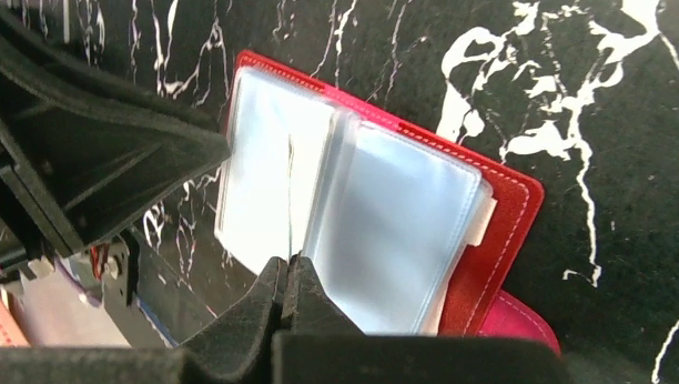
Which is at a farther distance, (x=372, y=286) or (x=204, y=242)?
(x=204, y=242)

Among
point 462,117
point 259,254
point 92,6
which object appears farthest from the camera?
point 92,6

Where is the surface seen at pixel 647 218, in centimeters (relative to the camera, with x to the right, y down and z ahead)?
(8.7, 0.7, 13.9)

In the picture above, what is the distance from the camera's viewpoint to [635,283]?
14.4cm

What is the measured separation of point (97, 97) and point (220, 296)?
0.534 ft

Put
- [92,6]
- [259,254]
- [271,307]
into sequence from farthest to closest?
1. [92,6]
2. [259,254]
3. [271,307]

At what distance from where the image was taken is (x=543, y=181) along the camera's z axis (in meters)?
0.157

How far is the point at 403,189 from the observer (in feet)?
0.591

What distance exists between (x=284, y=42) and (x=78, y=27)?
249 millimetres

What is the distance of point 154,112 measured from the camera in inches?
7.86

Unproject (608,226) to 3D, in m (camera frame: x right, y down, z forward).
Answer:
(0.080, 0.011, 0.146)

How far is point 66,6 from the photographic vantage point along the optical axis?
38.1cm

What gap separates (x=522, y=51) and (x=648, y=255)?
0.232ft

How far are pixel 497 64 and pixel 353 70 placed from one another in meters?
0.061

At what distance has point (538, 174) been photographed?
6.21 inches

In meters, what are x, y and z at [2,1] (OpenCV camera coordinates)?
(-0.362, -0.205, 0.501)

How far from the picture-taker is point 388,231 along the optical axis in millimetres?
187

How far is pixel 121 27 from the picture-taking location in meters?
0.329

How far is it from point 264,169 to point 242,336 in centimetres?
14.9

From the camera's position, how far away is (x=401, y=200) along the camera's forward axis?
0.595 ft

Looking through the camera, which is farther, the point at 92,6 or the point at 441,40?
the point at 92,6

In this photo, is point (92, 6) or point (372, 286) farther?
point (92, 6)

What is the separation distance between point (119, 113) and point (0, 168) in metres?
0.045
